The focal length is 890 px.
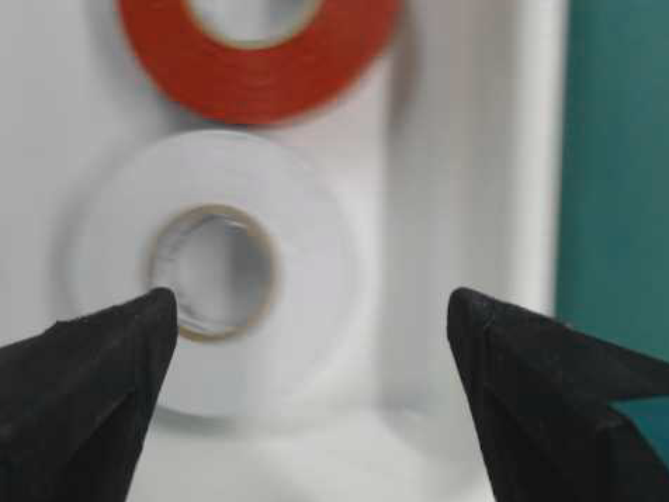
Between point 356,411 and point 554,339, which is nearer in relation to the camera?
point 554,339

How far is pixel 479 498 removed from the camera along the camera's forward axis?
209 mm

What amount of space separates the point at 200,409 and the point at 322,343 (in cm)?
3.7

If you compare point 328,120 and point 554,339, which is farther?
point 328,120

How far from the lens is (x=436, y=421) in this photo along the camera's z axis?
245mm

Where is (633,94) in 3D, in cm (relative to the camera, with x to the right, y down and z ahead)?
(7.8, -4.1, 24.1)

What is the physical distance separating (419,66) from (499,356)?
0.429ft

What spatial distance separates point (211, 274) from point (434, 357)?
6.6 cm

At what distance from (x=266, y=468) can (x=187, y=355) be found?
0.138ft

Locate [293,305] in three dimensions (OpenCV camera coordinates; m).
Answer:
(-0.011, 0.014, 0.235)

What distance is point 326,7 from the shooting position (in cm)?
22.5

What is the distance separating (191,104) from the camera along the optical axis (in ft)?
0.76

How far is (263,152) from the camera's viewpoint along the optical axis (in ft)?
0.76

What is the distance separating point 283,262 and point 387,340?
0.04 metres

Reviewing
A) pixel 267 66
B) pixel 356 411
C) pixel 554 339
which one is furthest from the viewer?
pixel 356 411

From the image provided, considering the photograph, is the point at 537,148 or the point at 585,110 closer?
the point at 537,148

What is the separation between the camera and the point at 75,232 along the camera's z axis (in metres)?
0.25

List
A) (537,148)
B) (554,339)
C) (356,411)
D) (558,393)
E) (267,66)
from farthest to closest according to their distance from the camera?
(356,411) → (267,66) → (537,148) → (554,339) → (558,393)

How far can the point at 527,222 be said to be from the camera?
0.20 metres

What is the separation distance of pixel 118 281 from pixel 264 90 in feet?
0.21

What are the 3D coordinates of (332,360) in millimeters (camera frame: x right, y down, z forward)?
(-1, 30, 248)

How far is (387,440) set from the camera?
0.25m

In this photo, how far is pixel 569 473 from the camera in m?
0.10
